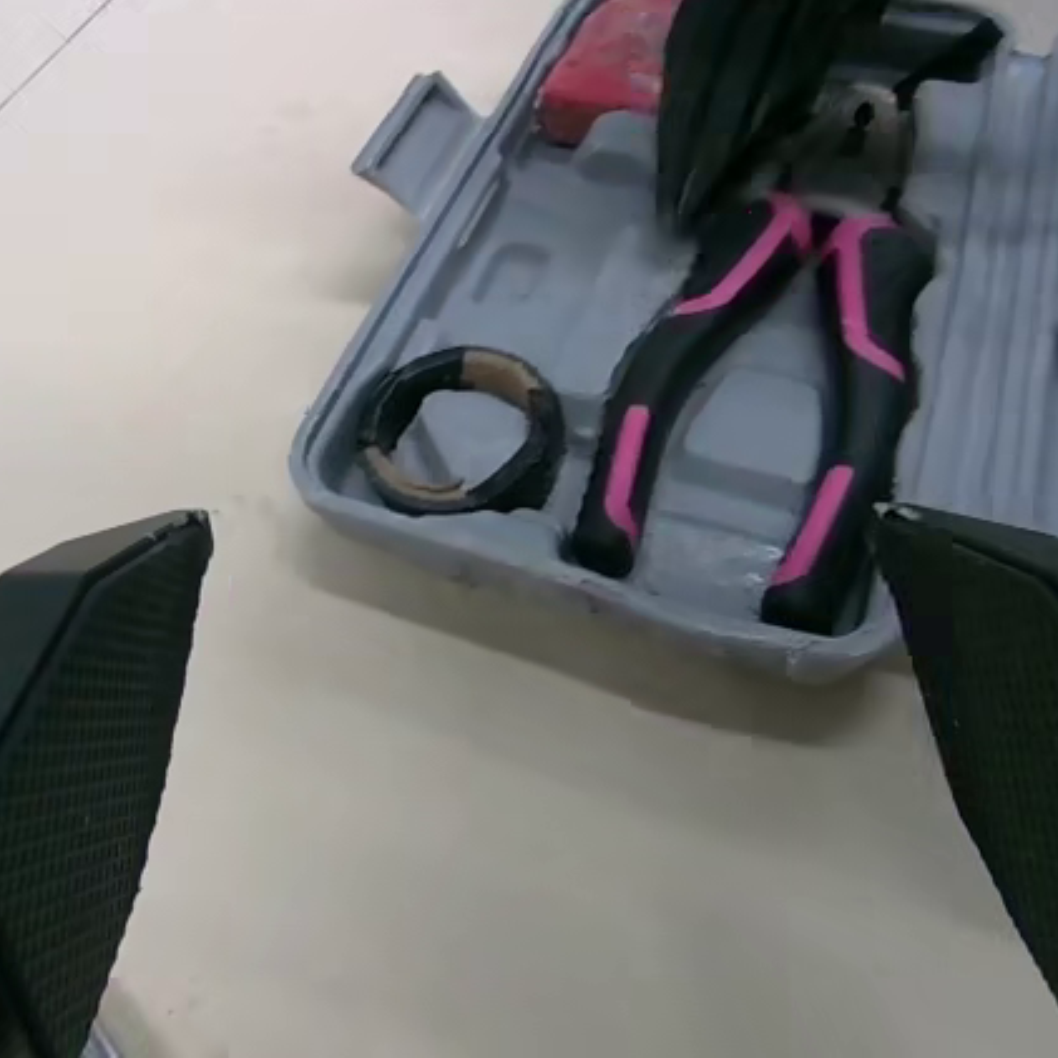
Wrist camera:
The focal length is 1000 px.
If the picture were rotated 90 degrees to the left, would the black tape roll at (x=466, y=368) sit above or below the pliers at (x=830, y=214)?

Below.

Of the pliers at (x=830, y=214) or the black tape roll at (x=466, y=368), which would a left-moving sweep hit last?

The black tape roll.

